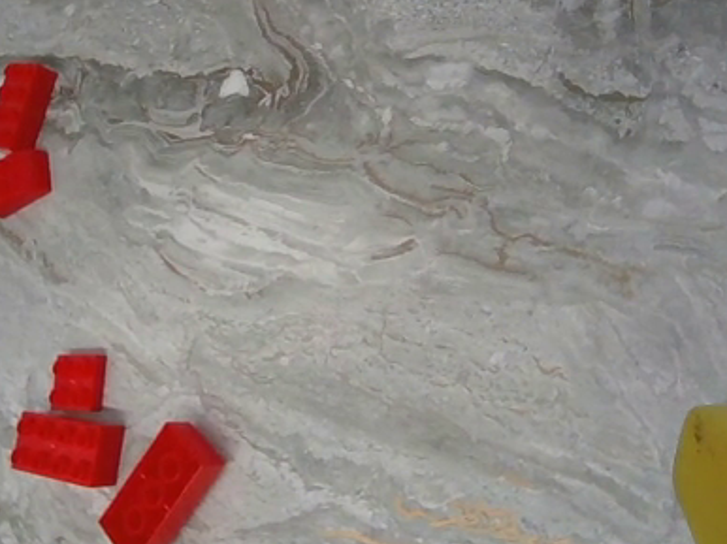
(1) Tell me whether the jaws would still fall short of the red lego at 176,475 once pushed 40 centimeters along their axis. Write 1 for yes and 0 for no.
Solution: 0
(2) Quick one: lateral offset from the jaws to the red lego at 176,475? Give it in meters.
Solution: I'd say 0.065 meters left.
